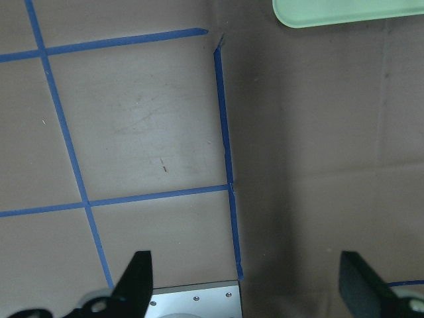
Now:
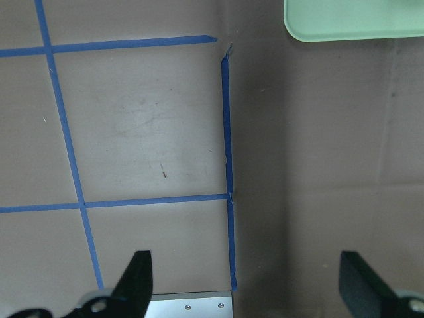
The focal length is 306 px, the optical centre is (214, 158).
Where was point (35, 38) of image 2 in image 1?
[29, 41]
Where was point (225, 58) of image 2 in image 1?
[217, 49]
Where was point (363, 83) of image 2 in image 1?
[356, 65]
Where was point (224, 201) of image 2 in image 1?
[226, 191]
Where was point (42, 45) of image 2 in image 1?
[36, 48]
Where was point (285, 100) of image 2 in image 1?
[280, 87]
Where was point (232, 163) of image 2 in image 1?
[231, 153]
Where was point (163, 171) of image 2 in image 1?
[163, 165]
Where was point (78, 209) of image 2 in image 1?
[83, 208]
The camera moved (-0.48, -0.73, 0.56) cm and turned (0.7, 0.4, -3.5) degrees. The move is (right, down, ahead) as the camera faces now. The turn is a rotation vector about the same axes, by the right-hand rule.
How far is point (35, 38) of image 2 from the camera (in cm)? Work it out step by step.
Same point in image 1: (29, 41)
Lens distortion: small
Without the rotation = (29, 41) rotated by (-0.7, -0.4, 3.5) degrees = (34, 34)
Parallax in y = 34 - 38 = -4 px, too small to triangulate
Estimated depth ≈ 41.7 cm
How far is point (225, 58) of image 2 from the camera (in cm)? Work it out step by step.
Same point in image 1: (217, 49)
Lens distortion: small
Without the rotation = (217, 49) rotated by (-0.7, -0.4, 3.5) degrees = (221, 54)
Parallax in x = 221 - 225 = -4 px, too small to triangulate
Estimated depth ≈ 43.2 cm
